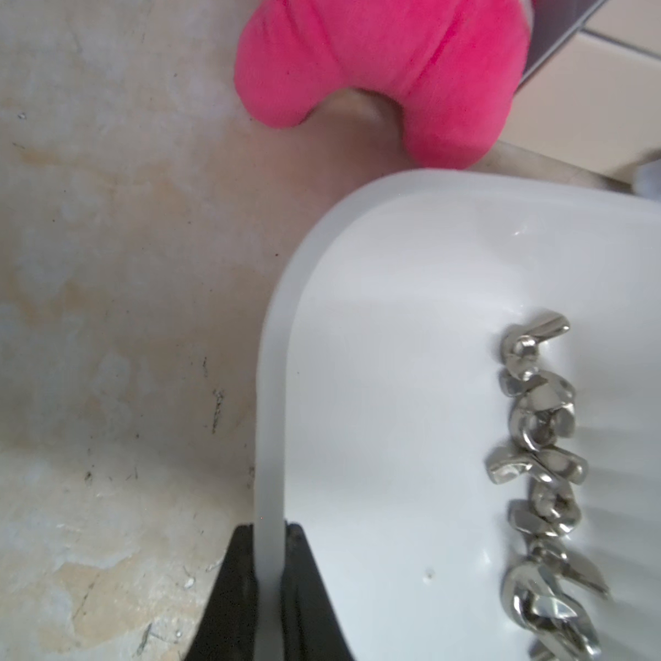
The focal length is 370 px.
In the end effector's own frame, reaching the storage box located at [391, 320] takes a move of 4.9 cm to the right, 2.0 cm up and 8.1 cm forward.
